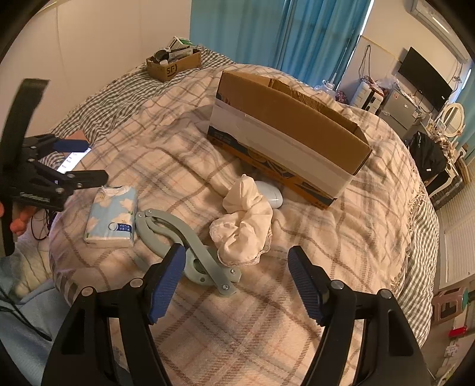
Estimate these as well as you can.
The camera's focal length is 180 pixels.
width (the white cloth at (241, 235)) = 5 cm
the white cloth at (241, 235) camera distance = 17 cm
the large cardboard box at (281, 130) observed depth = 21 cm
